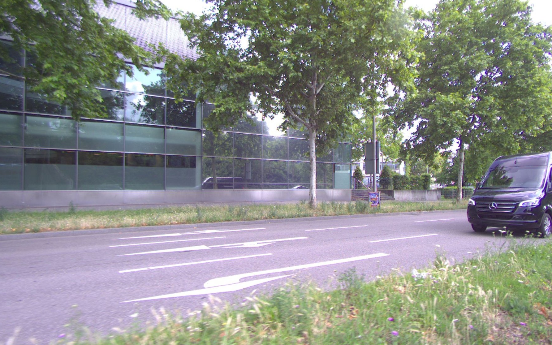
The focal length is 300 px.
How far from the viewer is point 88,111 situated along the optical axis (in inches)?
930

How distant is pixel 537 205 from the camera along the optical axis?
30.7ft

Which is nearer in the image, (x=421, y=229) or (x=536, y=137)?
(x=421, y=229)

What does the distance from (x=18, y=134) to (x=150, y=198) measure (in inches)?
431

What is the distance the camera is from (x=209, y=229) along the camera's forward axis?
10.5 m

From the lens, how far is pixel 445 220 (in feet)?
42.8

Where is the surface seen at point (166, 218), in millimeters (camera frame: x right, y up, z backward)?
(-4210, -1725, -11794)

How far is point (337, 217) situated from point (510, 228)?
6.86 meters

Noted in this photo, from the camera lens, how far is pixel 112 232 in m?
10.2

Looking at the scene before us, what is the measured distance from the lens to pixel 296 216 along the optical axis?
1422 cm

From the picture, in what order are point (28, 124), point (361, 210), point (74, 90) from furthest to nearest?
point (28, 124) → point (361, 210) → point (74, 90)

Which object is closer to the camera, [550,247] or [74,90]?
[550,247]

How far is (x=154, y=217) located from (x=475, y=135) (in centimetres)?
2396

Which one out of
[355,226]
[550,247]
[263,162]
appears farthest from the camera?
[263,162]

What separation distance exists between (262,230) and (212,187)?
14.2m

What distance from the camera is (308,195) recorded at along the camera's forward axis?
28019 millimetres

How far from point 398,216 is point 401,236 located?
6.76 metres

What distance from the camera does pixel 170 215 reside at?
13.1m

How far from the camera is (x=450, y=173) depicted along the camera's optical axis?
5321 centimetres

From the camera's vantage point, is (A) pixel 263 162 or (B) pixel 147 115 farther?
(A) pixel 263 162

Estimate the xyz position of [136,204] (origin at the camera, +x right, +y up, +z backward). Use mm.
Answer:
(-8686, -1916, -19167)

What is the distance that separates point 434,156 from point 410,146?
6.82 feet

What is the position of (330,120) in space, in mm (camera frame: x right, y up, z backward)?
(3089, 2853, -17334)
